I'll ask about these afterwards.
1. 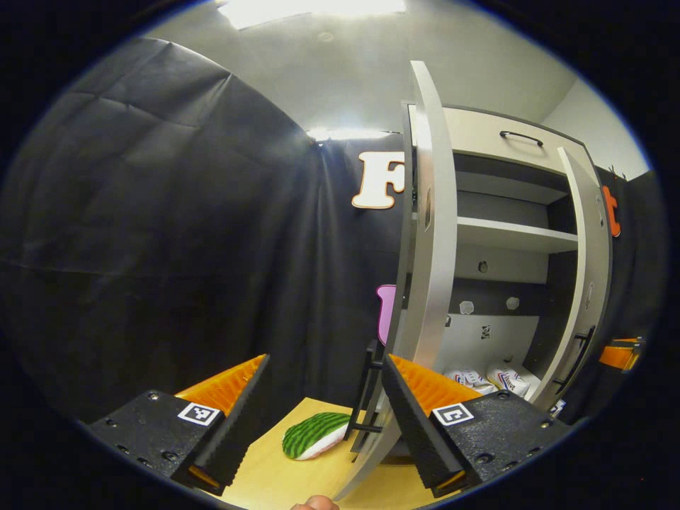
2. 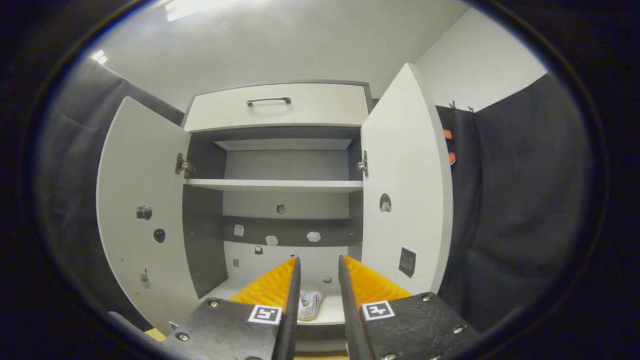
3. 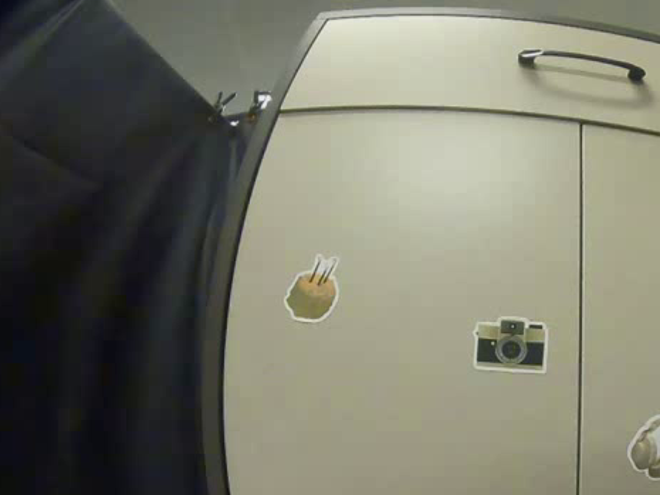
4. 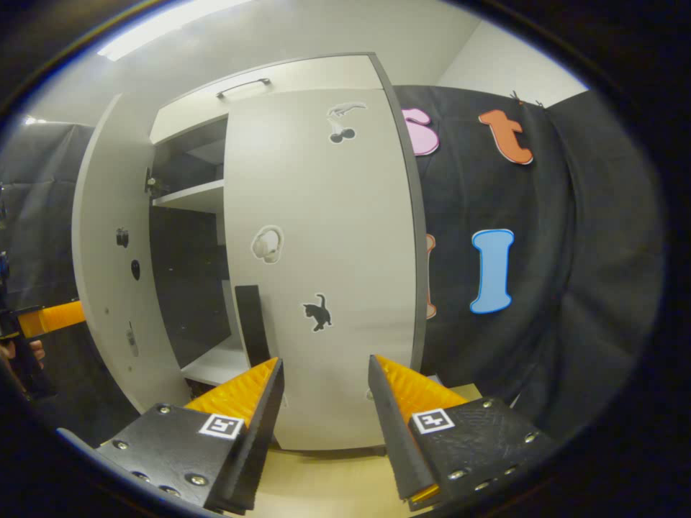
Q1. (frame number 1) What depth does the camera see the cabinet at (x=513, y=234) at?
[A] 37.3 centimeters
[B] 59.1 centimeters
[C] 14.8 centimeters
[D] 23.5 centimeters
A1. [A]

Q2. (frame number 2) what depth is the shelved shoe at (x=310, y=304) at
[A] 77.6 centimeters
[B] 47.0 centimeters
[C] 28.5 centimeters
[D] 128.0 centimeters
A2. [B]

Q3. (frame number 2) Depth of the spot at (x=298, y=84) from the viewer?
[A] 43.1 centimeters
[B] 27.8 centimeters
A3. [A]

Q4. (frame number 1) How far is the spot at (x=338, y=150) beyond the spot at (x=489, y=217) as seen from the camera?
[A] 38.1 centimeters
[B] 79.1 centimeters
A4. [A]

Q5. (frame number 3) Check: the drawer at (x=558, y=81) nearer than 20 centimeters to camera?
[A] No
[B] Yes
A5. [A]

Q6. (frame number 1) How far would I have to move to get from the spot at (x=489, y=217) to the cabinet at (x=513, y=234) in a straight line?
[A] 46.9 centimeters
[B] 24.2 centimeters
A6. [B]

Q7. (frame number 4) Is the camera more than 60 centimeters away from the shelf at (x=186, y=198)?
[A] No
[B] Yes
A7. [A]

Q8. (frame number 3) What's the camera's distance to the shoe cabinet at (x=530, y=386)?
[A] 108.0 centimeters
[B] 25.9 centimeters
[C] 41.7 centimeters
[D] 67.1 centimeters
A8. [B]

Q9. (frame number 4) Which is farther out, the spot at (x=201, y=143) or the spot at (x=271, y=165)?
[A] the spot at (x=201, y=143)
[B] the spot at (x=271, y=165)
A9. [A]

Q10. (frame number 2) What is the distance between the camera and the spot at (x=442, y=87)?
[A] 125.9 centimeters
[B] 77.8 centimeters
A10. [A]

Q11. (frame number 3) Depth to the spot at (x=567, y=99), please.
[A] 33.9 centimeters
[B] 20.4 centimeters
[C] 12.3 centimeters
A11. [A]

